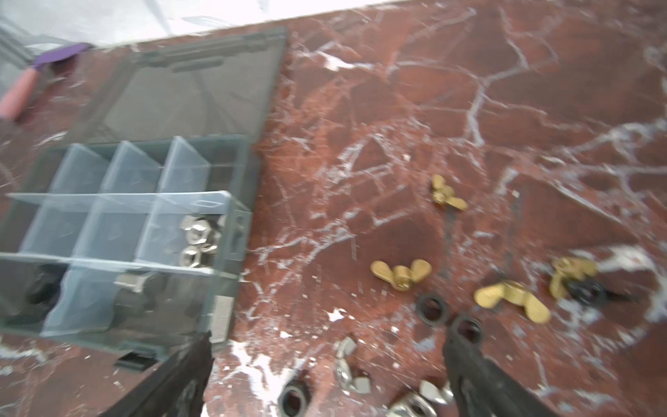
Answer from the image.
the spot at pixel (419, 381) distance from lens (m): 0.184
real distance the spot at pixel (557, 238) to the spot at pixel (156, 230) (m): 0.360
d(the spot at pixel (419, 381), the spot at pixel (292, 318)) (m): 0.115
